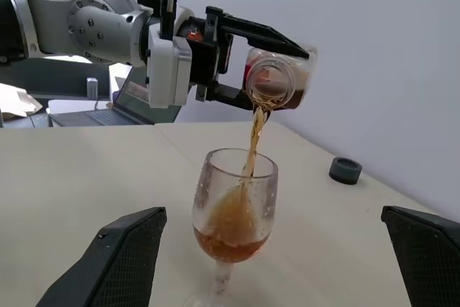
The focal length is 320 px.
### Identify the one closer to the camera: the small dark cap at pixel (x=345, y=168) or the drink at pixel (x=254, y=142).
the drink

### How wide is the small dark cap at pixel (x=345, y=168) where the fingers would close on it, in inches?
Roughly 2.4 inches.

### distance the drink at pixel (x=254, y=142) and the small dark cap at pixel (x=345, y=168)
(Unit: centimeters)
44.0 centimeters or so.

